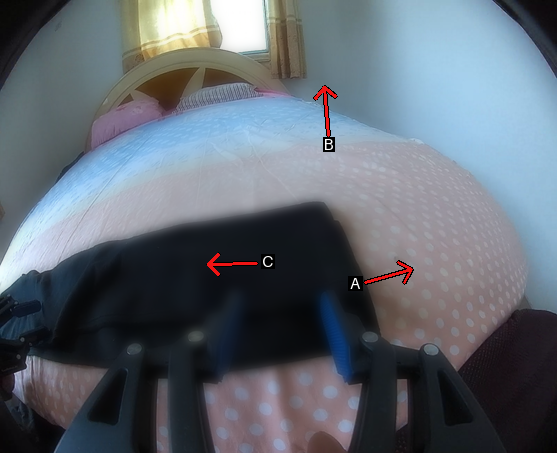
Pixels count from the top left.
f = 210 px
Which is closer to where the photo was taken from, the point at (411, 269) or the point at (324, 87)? The point at (411, 269)
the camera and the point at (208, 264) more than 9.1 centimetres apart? Yes
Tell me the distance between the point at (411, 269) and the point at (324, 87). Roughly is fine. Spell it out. Two hundred seven centimetres
